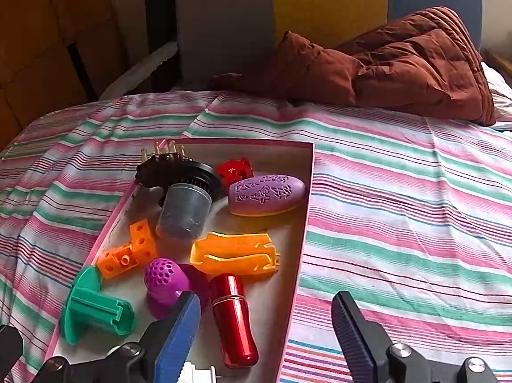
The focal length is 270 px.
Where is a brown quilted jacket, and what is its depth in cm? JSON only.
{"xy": [386, 63], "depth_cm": 37.6}
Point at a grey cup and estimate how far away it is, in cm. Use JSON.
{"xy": [184, 207], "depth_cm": 22.9}
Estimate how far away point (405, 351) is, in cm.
6.9
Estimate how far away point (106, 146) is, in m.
0.40
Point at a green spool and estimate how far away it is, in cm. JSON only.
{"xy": [97, 310], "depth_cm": 18.0}
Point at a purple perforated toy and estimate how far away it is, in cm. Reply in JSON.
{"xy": [164, 281], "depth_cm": 18.9}
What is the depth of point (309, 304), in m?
0.21
